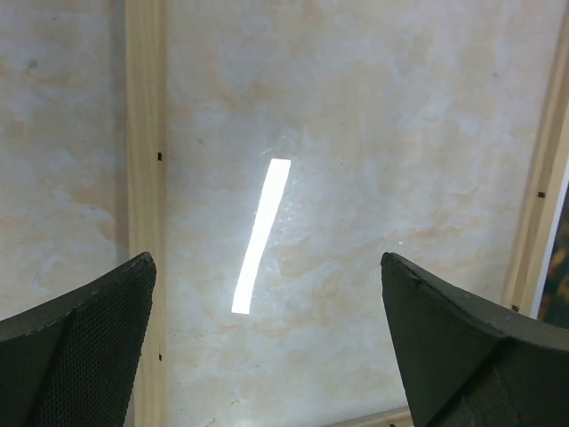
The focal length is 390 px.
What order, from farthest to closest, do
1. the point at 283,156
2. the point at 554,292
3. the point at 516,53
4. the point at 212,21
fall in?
1. the point at 554,292
2. the point at 516,53
3. the point at 283,156
4. the point at 212,21

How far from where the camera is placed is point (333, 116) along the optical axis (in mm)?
247

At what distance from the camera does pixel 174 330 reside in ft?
0.787

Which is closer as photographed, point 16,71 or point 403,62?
point 16,71

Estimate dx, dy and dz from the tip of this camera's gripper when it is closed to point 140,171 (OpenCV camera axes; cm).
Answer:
(-7.3, -4.3, 6.1)

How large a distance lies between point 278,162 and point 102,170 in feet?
0.334

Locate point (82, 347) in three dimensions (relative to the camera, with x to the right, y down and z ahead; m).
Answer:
(-0.047, 0.031, 0.087)

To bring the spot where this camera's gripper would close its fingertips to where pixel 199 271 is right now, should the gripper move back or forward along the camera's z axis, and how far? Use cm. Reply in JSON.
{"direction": "forward", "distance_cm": 8.8}

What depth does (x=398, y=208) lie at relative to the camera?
0.933 feet

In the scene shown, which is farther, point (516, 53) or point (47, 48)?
point (516, 53)

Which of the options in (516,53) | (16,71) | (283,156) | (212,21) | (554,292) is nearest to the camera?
(16,71)

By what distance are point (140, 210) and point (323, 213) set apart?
117 millimetres

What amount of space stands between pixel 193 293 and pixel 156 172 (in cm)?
7.9

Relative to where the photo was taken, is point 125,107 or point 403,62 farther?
point 403,62

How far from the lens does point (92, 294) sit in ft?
0.320

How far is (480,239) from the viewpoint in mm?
325

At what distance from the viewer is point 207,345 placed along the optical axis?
25.1cm

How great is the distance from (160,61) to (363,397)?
0.951ft

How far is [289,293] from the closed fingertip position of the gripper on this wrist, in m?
0.122

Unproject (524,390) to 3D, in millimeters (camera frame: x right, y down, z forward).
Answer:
(42, 31, 69)

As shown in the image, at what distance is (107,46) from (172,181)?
0.250ft

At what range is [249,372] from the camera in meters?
0.269

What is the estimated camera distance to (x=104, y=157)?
20.1 cm

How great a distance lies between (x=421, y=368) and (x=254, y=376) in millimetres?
185

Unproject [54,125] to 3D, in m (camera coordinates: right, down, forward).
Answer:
(-0.117, -0.044, 0.189)

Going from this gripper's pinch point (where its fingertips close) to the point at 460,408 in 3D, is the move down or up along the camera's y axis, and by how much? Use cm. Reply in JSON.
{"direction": "down", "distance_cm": 2.6}

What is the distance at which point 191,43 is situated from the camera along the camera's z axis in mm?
204
